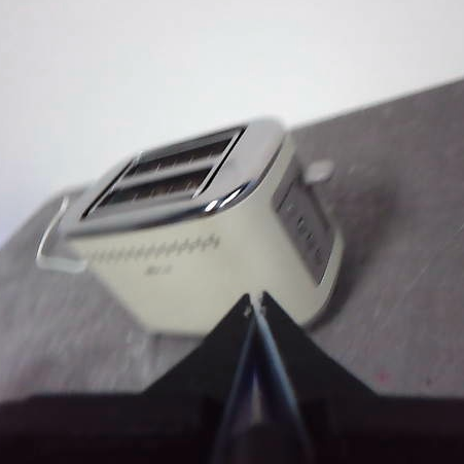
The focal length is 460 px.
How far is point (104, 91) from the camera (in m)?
0.915
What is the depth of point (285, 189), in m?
0.406
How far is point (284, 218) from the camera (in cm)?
40.1
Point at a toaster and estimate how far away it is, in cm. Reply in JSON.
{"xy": [208, 219], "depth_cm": 37.1}
